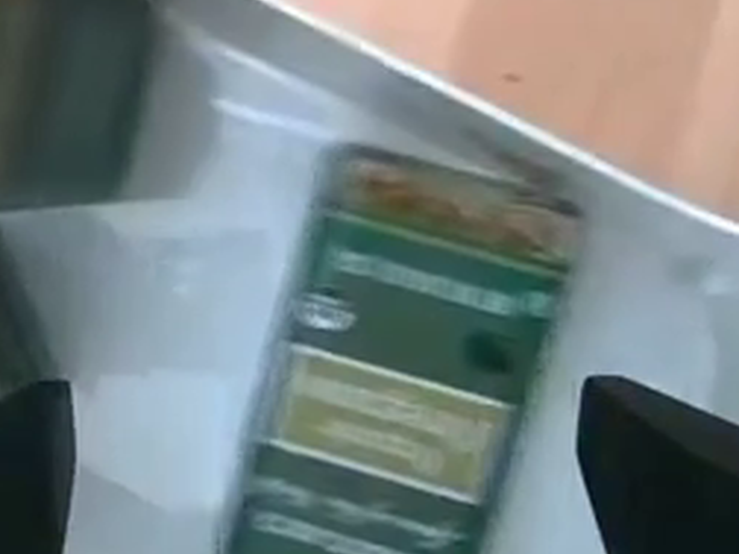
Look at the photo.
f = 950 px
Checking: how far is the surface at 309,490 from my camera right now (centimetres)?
It's about 15.8 centimetres away.

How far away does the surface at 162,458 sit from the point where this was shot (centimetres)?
Somewhere near 20.4 centimetres.

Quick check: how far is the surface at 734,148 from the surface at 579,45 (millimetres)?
I get 36 millimetres.

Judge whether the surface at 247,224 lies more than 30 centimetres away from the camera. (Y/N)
N.

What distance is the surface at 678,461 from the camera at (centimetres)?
Roughly 8.9 centimetres.

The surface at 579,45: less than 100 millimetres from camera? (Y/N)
N.

